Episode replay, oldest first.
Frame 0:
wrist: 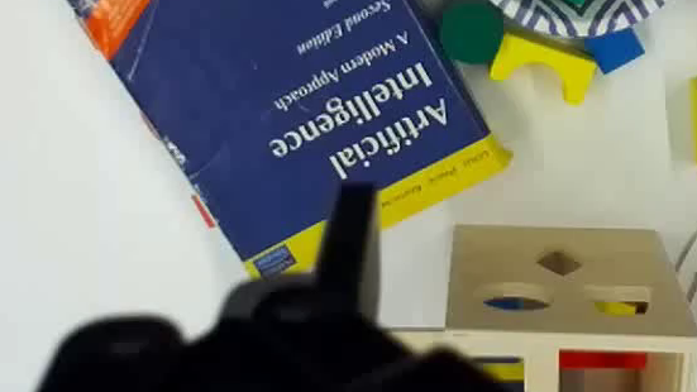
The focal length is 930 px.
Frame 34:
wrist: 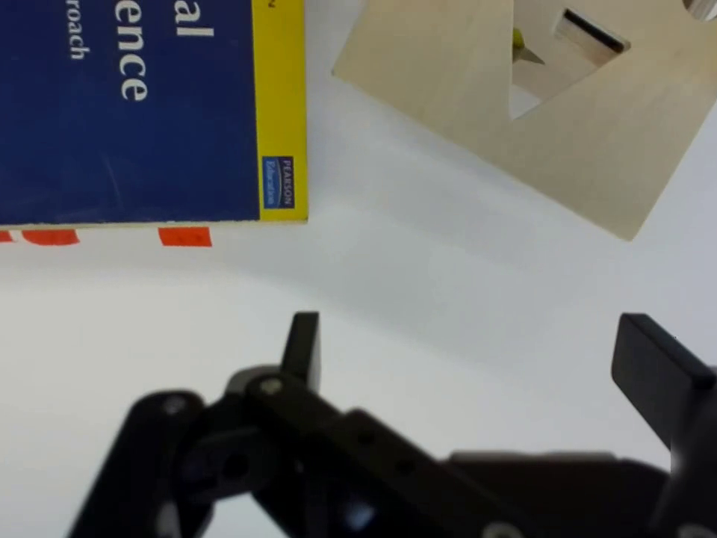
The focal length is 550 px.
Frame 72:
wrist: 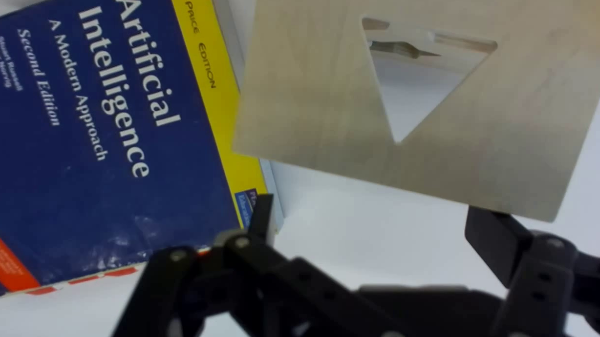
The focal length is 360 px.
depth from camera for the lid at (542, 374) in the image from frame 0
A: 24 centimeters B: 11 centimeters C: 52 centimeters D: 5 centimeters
C

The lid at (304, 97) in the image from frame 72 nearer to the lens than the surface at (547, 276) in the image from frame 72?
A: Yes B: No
B

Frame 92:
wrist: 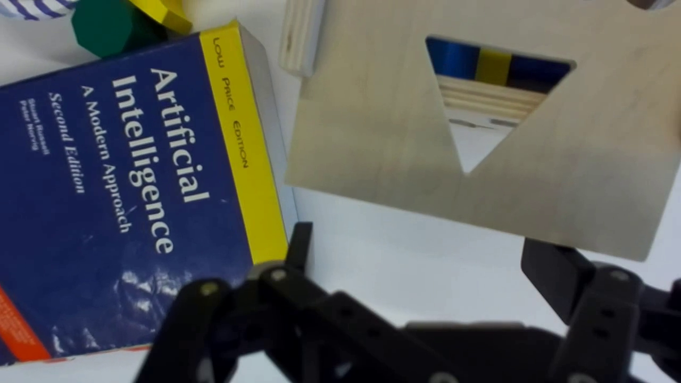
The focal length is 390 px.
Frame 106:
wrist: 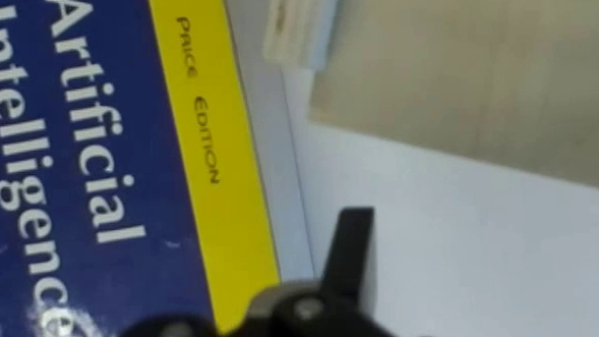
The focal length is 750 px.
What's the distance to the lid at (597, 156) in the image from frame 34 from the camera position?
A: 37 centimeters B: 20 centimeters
B

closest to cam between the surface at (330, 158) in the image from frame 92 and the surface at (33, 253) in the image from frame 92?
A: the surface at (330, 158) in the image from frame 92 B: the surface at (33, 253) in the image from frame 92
A

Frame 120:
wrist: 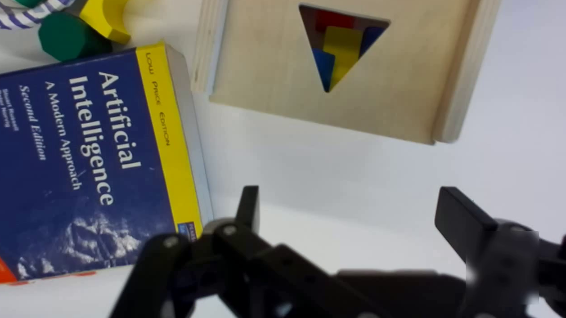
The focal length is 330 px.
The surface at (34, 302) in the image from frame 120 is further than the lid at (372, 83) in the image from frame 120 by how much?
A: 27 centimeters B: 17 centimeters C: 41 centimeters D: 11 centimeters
B

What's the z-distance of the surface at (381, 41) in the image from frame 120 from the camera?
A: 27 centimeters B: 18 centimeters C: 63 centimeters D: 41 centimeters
B

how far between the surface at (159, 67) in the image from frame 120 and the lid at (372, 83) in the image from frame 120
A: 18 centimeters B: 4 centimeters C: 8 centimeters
A

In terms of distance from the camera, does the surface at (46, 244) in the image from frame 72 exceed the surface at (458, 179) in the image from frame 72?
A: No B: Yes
B

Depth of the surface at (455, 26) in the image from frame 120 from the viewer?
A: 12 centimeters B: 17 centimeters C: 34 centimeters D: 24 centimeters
B

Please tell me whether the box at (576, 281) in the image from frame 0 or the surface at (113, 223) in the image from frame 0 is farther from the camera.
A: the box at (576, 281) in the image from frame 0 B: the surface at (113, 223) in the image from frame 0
B

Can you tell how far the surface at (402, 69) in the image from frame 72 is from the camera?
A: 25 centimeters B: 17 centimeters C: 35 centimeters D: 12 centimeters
A

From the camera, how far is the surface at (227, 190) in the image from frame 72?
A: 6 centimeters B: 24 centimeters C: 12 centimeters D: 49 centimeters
B

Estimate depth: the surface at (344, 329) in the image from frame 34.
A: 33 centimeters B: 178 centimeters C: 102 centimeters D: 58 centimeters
A

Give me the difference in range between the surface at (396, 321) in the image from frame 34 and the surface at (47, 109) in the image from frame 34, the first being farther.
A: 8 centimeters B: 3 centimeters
A

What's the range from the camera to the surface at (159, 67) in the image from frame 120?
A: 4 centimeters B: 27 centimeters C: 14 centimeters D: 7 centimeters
B

